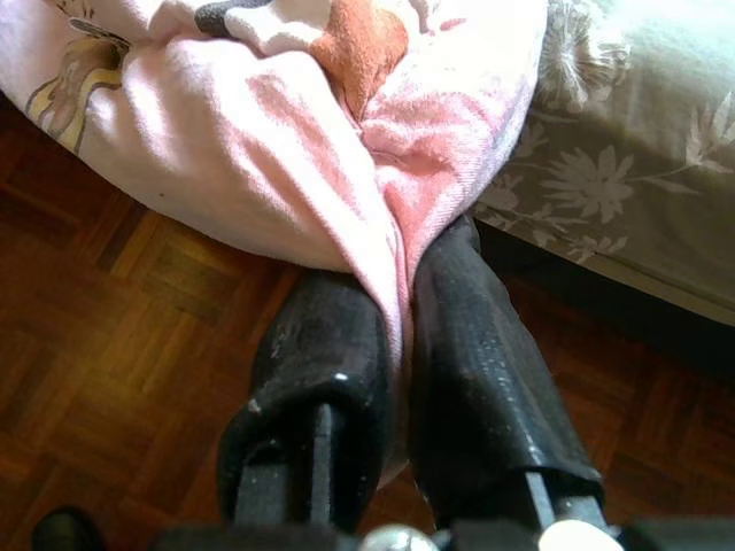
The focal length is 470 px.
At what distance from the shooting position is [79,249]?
0.712m

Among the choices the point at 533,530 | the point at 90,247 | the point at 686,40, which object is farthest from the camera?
the point at 90,247

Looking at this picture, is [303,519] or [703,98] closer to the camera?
[303,519]

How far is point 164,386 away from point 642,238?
0.667 meters

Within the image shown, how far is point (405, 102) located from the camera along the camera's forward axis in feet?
0.263

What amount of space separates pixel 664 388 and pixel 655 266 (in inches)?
18.64

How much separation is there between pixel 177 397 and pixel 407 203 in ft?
2.335

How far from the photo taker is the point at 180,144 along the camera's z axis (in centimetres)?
7.9

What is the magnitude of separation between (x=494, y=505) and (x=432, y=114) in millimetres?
65

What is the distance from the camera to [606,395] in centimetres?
83.9

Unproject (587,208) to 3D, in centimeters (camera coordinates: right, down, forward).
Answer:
(22.7, -6.5, 46.0)

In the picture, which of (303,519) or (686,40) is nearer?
(303,519)

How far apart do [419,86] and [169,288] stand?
712 mm

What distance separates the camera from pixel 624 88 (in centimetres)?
36.8

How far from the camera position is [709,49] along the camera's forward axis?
36.7 cm

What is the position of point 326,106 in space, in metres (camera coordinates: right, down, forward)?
(-0.006, -0.027, 0.075)

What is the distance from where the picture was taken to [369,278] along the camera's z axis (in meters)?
0.062

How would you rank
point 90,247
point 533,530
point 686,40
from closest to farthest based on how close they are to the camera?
point 533,530 → point 686,40 → point 90,247

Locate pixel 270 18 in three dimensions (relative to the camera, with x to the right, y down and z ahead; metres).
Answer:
(-0.017, -0.047, 0.085)

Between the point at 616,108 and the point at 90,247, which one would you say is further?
the point at 90,247

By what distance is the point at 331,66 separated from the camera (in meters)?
0.081

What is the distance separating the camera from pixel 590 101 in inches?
14.76

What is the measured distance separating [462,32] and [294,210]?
0.053m
